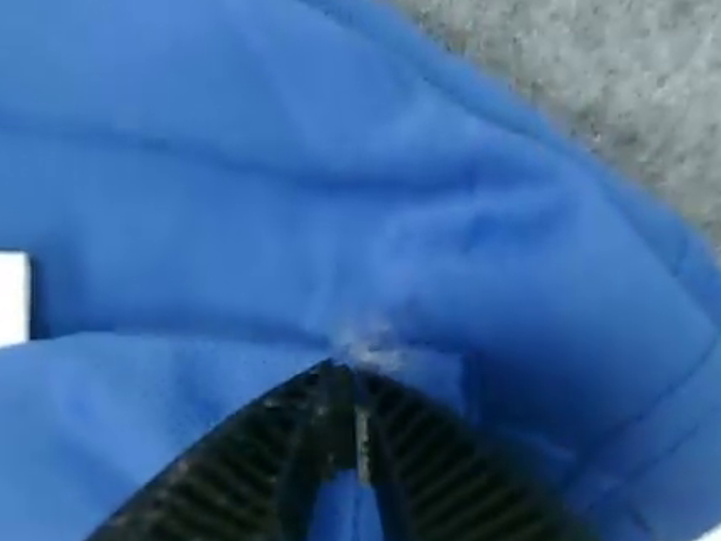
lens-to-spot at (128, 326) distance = 13.5 cm
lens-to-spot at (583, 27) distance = 12.3 cm
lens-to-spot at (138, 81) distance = 12.0 cm
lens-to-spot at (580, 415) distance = 12.5 cm
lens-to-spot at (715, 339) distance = 11.6 cm
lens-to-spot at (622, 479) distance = 12.6 cm
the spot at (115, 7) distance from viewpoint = 11.6 cm
